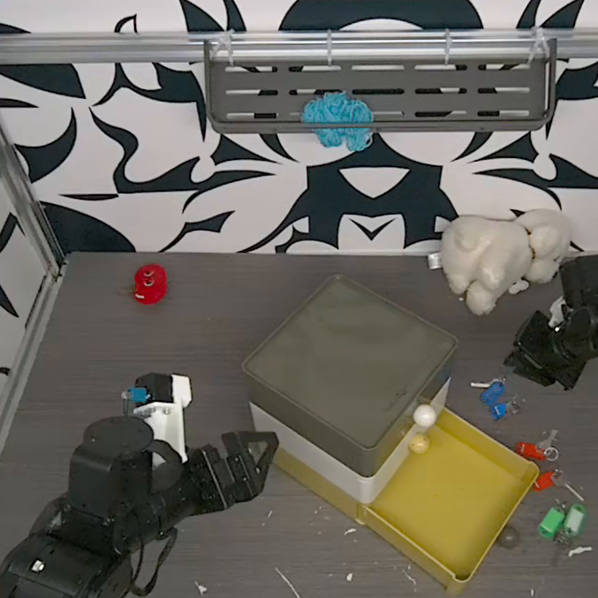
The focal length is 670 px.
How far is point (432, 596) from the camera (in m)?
0.851
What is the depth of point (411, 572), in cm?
86.9
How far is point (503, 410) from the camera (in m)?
1.021
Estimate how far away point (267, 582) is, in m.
0.862
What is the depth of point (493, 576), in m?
0.871
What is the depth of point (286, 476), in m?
0.952
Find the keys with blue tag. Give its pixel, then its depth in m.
(492, 391), 1.049 m
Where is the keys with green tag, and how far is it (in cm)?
(554, 518), 91.4 cm
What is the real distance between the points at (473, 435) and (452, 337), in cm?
17.5
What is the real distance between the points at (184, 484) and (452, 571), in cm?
36.8
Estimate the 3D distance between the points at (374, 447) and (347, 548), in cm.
22.2
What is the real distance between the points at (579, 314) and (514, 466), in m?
0.263
